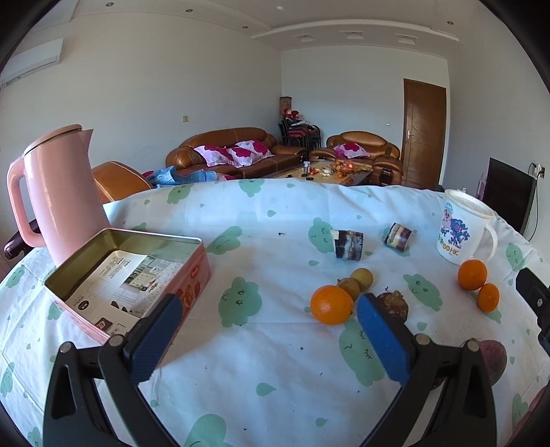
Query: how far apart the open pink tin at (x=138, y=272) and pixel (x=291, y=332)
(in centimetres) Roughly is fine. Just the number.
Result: 22
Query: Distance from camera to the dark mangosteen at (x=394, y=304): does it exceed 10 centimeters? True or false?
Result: true
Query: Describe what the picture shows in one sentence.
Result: A gripper with dark jaws reaches over a table with a leaf-patterned white cloth holding fruit, a pink pitcher, an open tin, a mug and two small cylindrical items, with brown sofas and a wooden door in the room behind.
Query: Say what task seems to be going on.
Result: The gripper seems to be reaching for one of the fruits on the table, perhaps to pick it up.
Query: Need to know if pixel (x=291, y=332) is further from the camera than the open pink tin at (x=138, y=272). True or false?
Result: false
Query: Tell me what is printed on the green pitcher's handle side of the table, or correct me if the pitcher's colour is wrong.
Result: The pitcher is pink, not green.
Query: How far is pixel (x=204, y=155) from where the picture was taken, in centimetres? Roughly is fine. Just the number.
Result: 225
